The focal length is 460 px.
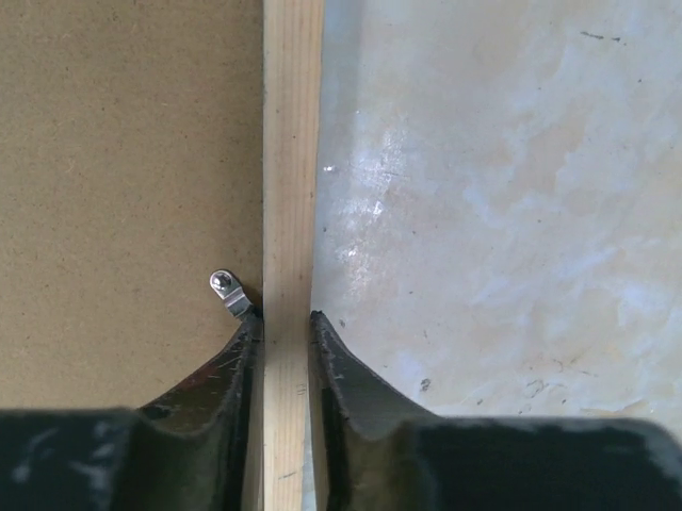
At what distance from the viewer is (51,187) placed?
131mm

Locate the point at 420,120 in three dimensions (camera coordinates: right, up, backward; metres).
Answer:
(0.024, 0.041, -0.142)

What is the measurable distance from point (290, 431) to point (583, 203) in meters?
0.126

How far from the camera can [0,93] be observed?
0.119m

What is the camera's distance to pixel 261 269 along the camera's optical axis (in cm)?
15.2

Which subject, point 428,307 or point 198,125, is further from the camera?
point 428,307

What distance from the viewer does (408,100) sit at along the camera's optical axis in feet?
0.456

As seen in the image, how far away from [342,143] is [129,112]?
0.063m

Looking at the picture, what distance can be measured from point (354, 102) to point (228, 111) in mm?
37

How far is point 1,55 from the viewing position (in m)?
0.116

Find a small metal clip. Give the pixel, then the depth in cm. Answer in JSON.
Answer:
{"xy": [227, 290], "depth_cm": 15.1}

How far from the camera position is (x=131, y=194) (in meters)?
0.136

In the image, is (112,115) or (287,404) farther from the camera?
(287,404)

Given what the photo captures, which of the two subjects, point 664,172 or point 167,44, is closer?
point 167,44

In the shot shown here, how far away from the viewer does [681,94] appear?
15.1cm

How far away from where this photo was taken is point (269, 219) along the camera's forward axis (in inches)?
5.15

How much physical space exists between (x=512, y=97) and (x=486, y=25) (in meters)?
0.022

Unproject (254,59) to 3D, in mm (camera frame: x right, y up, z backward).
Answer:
(-24, 55, -127)
